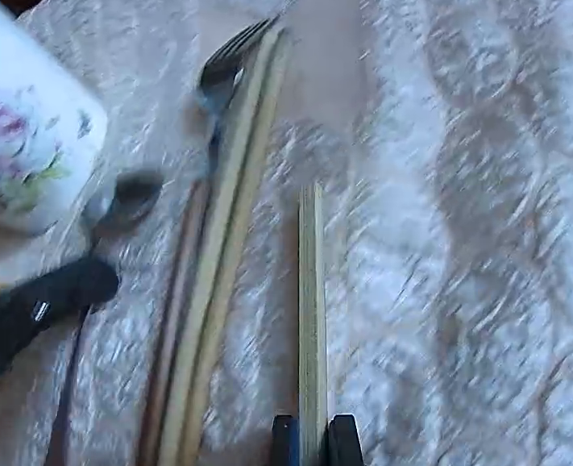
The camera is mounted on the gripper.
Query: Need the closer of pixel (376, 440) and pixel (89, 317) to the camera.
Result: pixel (376, 440)
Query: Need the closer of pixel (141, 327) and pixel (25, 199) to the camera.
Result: pixel (141, 327)
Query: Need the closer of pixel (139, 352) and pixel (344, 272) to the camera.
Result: pixel (344, 272)
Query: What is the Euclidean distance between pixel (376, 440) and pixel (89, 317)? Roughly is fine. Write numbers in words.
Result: fourteen centimetres
